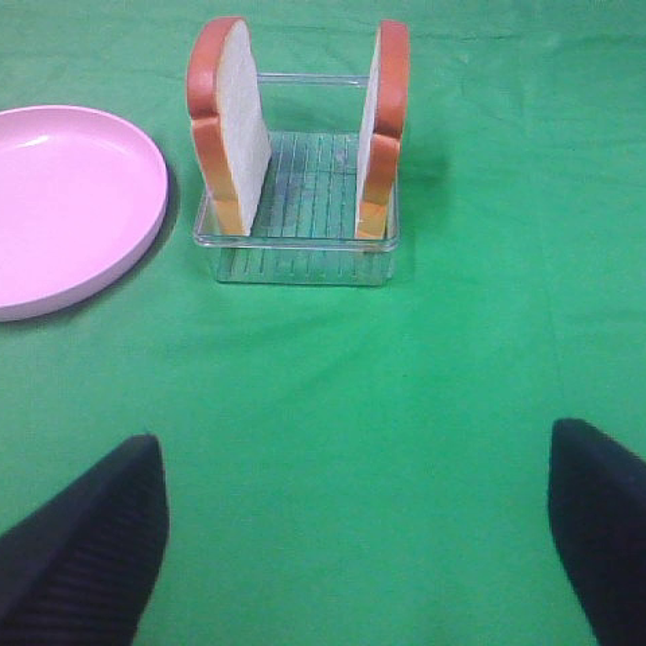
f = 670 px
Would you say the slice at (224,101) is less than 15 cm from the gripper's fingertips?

No.

